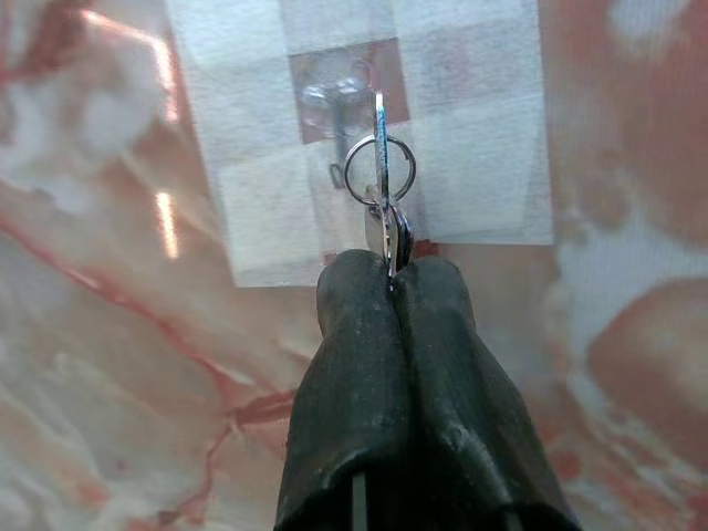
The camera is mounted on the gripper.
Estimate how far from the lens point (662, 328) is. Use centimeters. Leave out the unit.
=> 12.3
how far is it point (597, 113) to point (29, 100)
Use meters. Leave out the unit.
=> 0.169
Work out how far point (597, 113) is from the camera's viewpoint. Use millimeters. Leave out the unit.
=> 108
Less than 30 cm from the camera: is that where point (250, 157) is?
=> Yes.
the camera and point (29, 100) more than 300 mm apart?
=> No.
